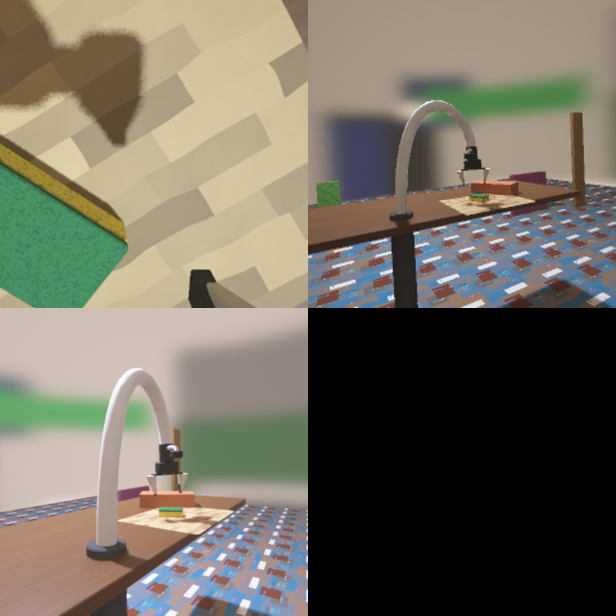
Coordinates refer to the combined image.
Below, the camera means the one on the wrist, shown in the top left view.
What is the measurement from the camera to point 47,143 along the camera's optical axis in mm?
216

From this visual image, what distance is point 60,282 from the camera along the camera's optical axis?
211mm

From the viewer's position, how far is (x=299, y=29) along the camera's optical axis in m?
0.217

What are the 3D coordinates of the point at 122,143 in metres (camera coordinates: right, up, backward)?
(-0.017, 0.005, -0.222)

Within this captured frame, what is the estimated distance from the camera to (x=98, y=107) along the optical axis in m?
0.215

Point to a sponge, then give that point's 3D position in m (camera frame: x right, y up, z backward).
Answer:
(28, 234), at (-0.061, -0.039, -0.201)

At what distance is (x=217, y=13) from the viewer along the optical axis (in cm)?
20.9

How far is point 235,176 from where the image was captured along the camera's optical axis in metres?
0.236

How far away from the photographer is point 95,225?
0.205 meters

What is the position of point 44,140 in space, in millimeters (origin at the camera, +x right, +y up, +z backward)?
(-57, 7, -216)

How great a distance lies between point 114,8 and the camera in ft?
0.661

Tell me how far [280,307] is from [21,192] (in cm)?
16.4
